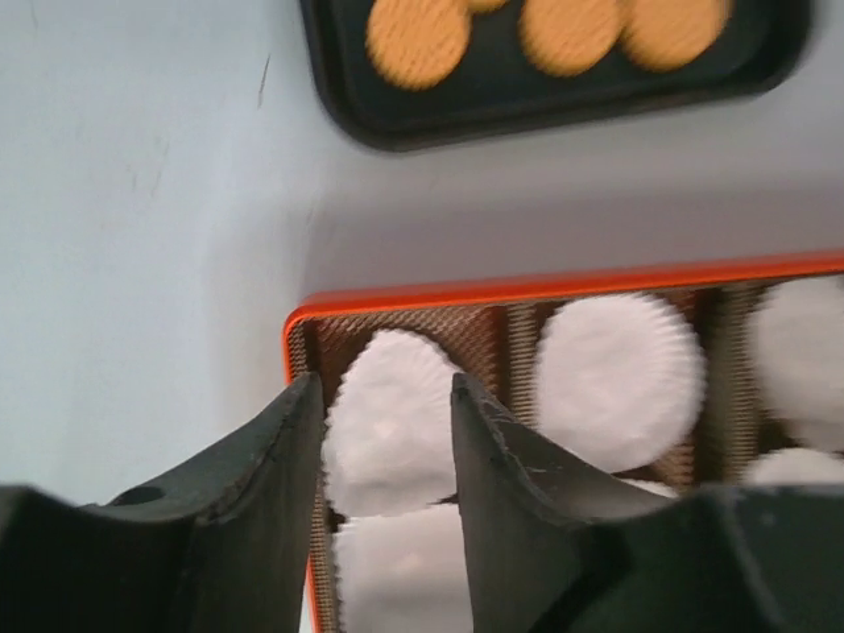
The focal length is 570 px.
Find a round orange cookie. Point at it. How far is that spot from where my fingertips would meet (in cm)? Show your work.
Where the fingertips would meet: pixel (386, 386), depth ≈ 14.9 cm
Round orange cookie: pixel (418, 29), depth ≈ 27.1 cm
Forward = object depth − fingertip depth = 27.1 − 14.9 = 12.2 cm
Right of the fingertips ≈ 1.4 cm
Down from the fingertips ≈ -15.6 cm
Straight-line distance = √(forward² + right² + down²) = √(12.2² + 1.4² + (-15.6)²) = 19.9 cm
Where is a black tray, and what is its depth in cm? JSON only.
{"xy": [499, 98], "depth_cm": 28.7}
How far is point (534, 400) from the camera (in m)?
0.30
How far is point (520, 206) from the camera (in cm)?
29.6
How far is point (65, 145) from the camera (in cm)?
28.3
